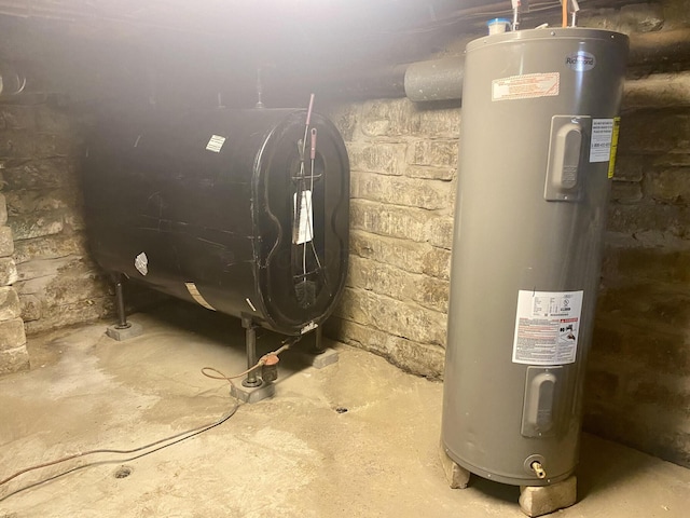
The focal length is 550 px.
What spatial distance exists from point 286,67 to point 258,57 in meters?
0.16

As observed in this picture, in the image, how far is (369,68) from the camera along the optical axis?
7.94ft

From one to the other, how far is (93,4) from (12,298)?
1344mm

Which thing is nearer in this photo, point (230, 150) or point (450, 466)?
point (450, 466)

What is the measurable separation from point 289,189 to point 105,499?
4.11 ft

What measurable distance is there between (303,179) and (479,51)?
0.96m

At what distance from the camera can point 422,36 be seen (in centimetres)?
232

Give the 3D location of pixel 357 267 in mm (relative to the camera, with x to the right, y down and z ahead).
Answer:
(61, 40, 2721)

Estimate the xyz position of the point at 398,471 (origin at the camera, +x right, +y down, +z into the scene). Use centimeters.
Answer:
(18, 72, 187)

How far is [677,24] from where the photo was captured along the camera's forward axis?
168 centimetres

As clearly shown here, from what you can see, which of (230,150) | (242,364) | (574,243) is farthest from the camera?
(242,364)

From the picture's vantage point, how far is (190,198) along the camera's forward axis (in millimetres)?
2293

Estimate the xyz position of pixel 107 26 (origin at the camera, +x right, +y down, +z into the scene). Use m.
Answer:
(-1.02, -1.00, 2.37)

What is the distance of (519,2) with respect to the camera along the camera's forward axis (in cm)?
147

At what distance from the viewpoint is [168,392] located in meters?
2.40

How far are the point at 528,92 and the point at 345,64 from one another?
1304 mm

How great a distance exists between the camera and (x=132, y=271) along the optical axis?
9.02 ft

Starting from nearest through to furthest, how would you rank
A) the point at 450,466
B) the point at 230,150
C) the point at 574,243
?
the point at 574,243
the point at 450,466
the point at 230,150

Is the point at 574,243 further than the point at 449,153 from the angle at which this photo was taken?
No

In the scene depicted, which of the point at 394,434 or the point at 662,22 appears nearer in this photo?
the point at 662,22

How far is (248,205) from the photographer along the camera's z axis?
82.6 inches

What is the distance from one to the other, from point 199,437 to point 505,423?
1.12 meters

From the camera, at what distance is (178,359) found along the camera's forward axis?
2709 millimetres
